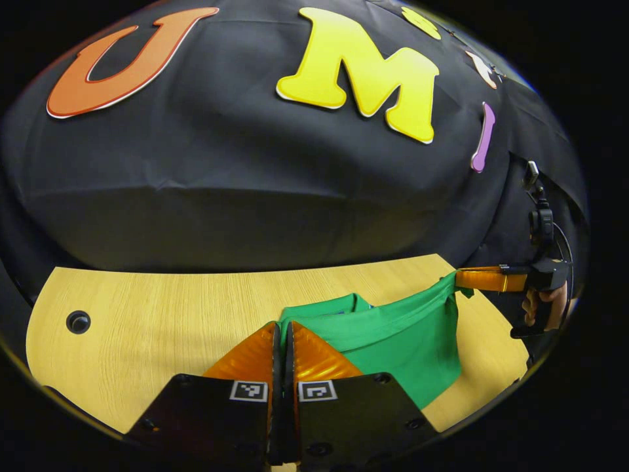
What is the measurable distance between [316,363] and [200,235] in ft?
0.835

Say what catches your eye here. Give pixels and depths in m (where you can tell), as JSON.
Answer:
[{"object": "green shirt", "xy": [392, 328]}, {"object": "wooden table", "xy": [162, 314], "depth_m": 0.230}]

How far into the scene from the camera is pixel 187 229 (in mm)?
255

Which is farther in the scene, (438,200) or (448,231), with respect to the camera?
(448,231)

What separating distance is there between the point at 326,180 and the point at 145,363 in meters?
0.385

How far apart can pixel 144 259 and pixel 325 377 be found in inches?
12.33

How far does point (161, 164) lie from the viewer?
18.8 cm

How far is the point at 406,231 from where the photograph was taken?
18.18 inches

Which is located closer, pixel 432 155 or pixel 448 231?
pixel 432 155

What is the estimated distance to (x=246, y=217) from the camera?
28.2 centimetres

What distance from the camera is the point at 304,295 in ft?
1.162

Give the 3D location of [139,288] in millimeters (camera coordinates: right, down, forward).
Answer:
(-289, 101, 249)

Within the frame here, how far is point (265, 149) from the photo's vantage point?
9.13 inches

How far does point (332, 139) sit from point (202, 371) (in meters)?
0.384

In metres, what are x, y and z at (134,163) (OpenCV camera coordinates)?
(-0.211, -0.103, 0.168)

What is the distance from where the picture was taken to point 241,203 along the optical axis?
26.4 cm

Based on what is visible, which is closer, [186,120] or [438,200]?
[186,120]

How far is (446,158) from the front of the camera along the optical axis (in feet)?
1.221
